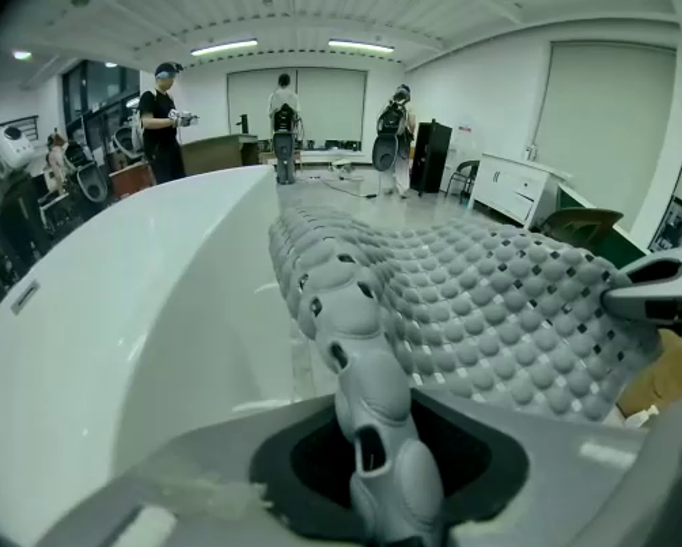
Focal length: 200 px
What depth would a depth sensor at the camera report for pixel (x=410, y=203) in m? Answer: 2.32
What is the direct line distance between pixel (x=371, y=136) and pixel (x=423, y=197) in m? Answer: 3.48
Work out how far pixel (x=514, y=195) is from the camera's viewpoint. Give it in m. Answer: 1.61
Say whether pixel (x=371, y=136) is located less than 2 meters from the camera that shot this. Answer yes or no. Answer: no
am i right that pixel (x=326, y=131) is further from camera than pixel (x=489, y=163)
Answer yes or no. Answer: yes
How far does pixel (x=514, y=195) sit from pixel (x=410, y=203) in m? Answer: 1.18
How far does the camera sit from pixel (x=404, y=212) in m? Answer: 2.02
